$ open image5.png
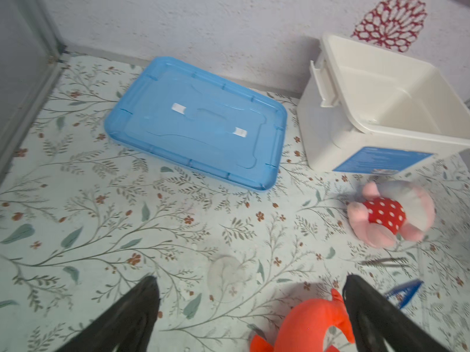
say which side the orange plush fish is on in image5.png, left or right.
right
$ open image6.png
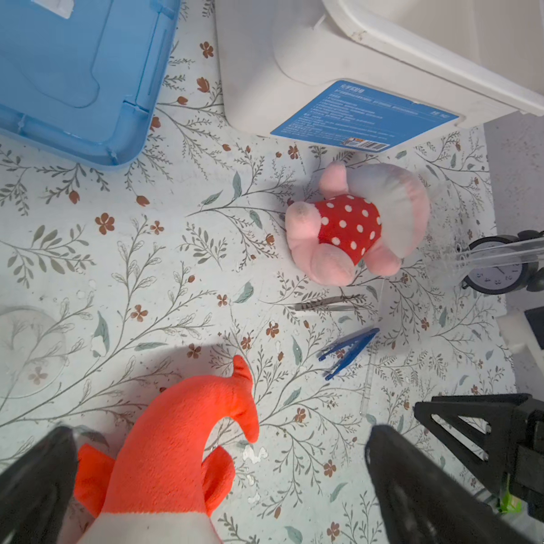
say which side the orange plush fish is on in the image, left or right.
left
